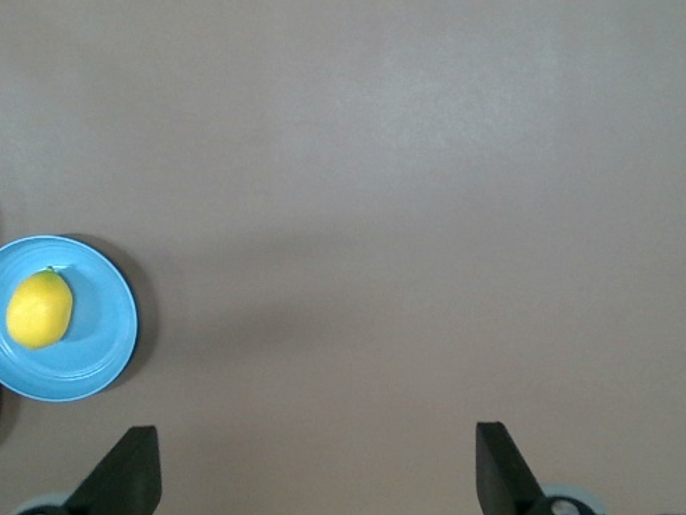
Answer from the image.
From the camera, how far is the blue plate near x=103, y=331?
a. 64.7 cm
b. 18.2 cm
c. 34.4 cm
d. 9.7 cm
a
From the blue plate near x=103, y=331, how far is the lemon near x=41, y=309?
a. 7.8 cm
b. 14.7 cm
a
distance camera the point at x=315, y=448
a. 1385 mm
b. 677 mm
b
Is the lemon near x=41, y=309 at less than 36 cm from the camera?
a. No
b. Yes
a
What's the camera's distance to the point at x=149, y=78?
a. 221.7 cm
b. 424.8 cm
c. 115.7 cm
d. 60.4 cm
d
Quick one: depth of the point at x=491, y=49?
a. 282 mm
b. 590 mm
b
